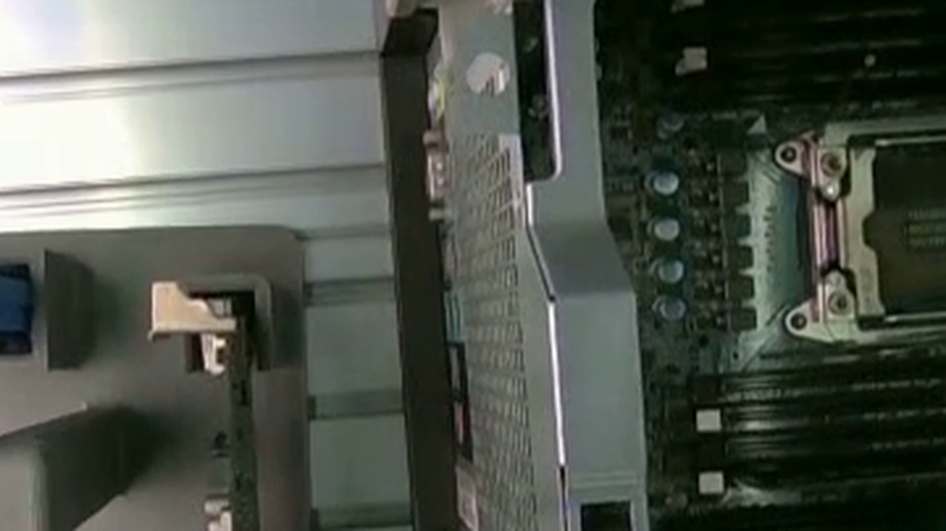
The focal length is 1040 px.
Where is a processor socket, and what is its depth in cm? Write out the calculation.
Position in the image: (931, 208)
Opposite edges: (920, 119), (934, 334)
Size in the image = sqrt((934 - 920)^2 + (334 - 119)^2) = 215 px
Actual size: about 7.2 cm
Depth = focal length * actual size / size in the image = 1040 * 7.2 / 215 = 34.8 cm
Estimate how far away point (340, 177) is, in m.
0.360
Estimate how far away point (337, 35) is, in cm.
35.8
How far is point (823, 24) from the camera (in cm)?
34.0
